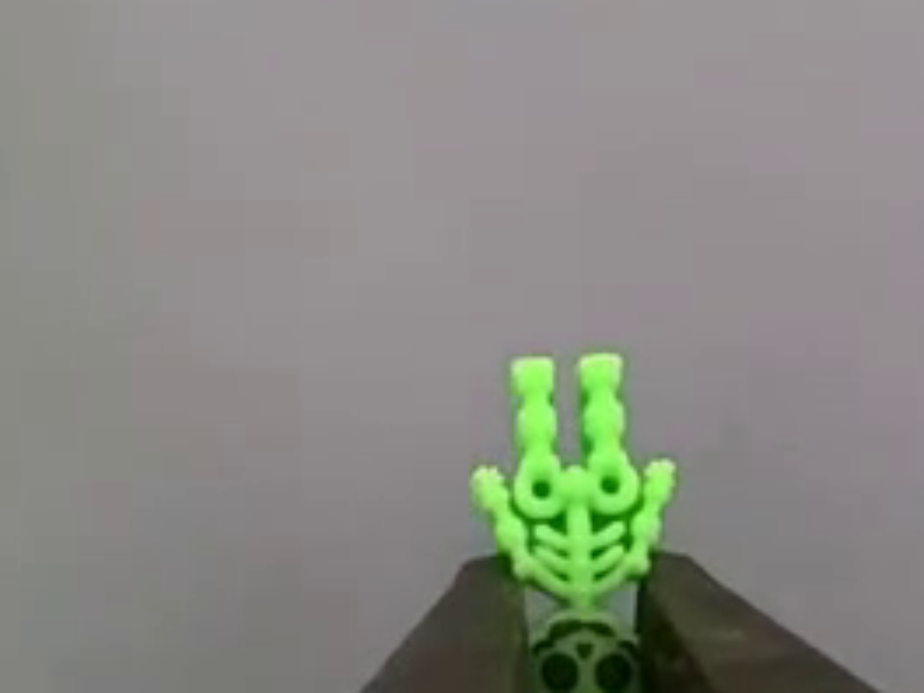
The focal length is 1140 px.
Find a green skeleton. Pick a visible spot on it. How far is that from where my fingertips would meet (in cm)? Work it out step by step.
Where the fingertips would meet: at (569, 629), depth: about 10.9 cm
Green skeleton: at (572, 523), depth: about 10.3 cm
Forward = object depth - fingertip depth = 10.3 - 10.9 = -0.6 cm
Right of the fingertips: about 0.0 cm
Down from the fingertips: about -1.1 cm
Straight-line distance = sqrt(forward^2 + right^2 + down^2) = sqrt((-0.6)^2 + 0.0^2 + (-1.1)^2) = 1.3 cm
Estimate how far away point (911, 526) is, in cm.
13.3
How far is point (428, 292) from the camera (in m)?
0.140
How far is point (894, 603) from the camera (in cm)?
13.1
